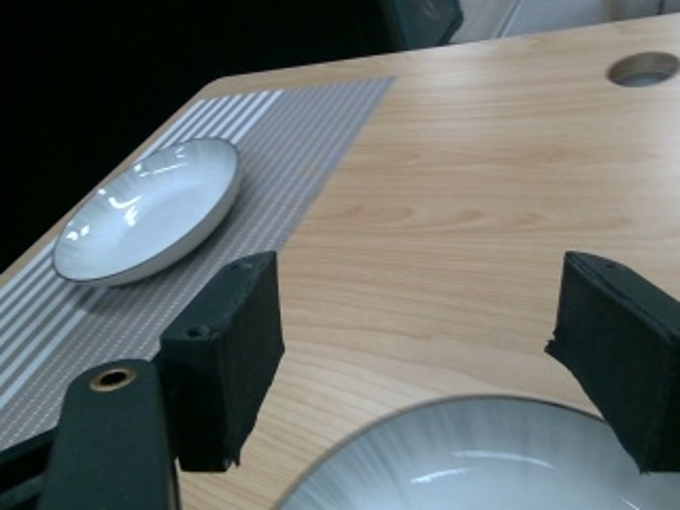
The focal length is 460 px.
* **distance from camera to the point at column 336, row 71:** 534 mm
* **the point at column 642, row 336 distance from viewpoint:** 69 mm
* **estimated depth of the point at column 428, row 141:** 369 mm
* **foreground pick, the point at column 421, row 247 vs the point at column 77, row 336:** the point at column 421, row 247
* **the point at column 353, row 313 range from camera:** 278 mm
